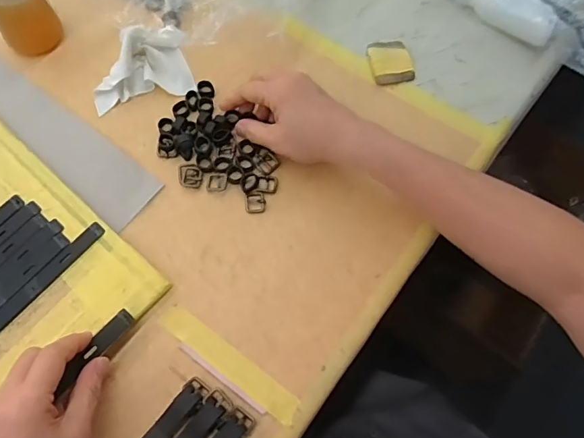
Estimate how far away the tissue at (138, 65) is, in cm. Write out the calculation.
Opposite edges: (94, 101), (194, 77)
True size ≈ 11.3 cm
Size in pixels = √((194 - 94)² + (101 - 77)²) = 103 px
Focal length ≈ 460 px
Distance from the camera = focal length · true size / size in pixels = 460 · 11.3 / 103 = 50.5 cm
